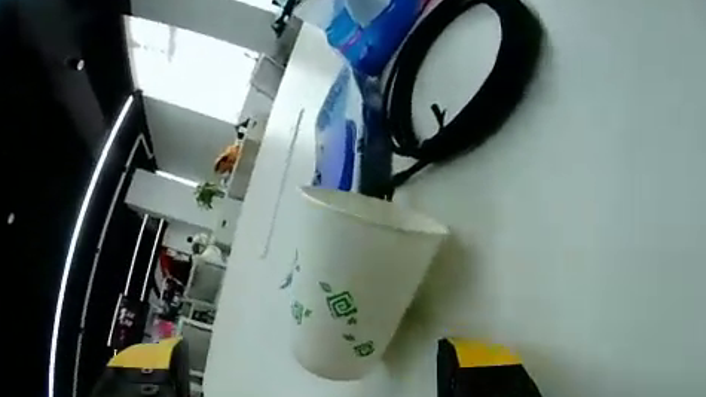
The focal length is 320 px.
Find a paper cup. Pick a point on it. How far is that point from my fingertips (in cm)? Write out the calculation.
Where the fingertips would meet: pixel (315, 318), depth ≈ 12.4 cm
Paper cup: pixel (366, 250), depth ≈ 12.3 cm
Forward = object depth - fingertip depth = 12.3 - 12.4 = -0.1 cm
Right of the fingertips ≈ 2.1 cm
Down from the fingertips ≈ -2.9 cm
Straight-line distance = √(forward² + right² + down²) = √((-0.1)² + 2.1² + (-2.9)²) = 3.6 cm
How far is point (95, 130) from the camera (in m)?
3.375
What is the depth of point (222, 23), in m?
2.997
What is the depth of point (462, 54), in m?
0.176
